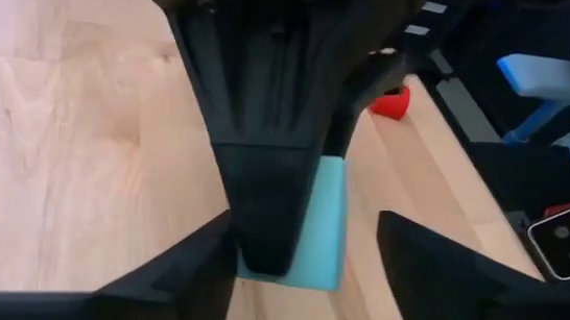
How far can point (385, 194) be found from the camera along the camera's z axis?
24.9 centimetres

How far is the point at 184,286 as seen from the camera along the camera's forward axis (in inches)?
2.42

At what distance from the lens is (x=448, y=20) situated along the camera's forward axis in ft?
1.914

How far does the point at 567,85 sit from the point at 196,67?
33.05 inches

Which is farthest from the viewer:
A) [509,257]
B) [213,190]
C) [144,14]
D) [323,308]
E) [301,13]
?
[144,14]

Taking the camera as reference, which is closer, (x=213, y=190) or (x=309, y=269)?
(x=309, y=269)

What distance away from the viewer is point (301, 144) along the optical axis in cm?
8.2

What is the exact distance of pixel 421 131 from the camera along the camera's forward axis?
12.20 inches

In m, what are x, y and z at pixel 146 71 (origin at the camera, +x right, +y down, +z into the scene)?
(-0.099, -0.063, 0.241)

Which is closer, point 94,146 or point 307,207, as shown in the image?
point 307,207

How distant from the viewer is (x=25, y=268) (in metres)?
0.147

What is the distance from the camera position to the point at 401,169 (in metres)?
0.271

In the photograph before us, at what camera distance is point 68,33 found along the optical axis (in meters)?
0.237

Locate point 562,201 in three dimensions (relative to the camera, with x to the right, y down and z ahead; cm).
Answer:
(54.7, 8.3, 66.9)

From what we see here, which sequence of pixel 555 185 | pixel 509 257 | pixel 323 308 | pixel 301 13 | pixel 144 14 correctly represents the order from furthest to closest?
pixel 555 185
pixel 144 14
pixel 509 257
pixel 323 308
pixel 301 13

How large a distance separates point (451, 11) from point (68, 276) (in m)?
0.638

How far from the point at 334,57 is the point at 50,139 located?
180mm

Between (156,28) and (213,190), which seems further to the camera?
(156,28)

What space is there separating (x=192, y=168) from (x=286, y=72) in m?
0.141

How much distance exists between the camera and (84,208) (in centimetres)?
17.1

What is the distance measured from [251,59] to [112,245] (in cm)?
13.1

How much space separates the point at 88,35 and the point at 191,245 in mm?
230

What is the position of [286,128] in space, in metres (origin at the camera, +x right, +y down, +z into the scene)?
(0.000, -0.008, 0.083)
